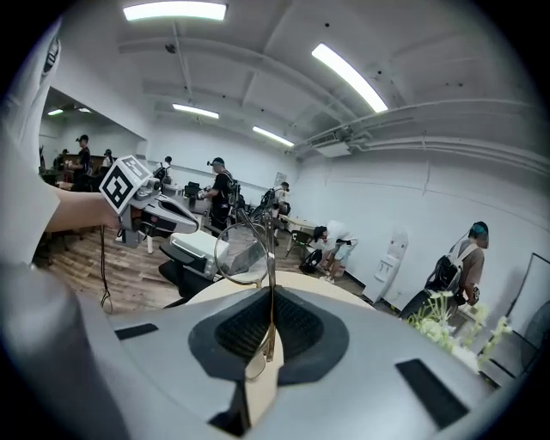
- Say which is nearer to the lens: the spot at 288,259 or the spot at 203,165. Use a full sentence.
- Weighing the spot at 288,259 against the spot at 203,165 for camera distance, the nearer is the spot at 288,259.
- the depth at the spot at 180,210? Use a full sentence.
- The depth of the spot at 180,210 is 0.7 ft.
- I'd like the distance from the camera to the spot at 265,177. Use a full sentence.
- The spot at 265,177 is at a depth of 14.4 ft.
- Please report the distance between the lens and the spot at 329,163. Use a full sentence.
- In camera coordinates, the spot at 329,163 has a depth of 11.4 ft.
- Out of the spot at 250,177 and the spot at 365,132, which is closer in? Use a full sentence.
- From the camera's viewpoint, the closer of the spot at 250,177 and the spot at 365,132 is the spot at 365,132.
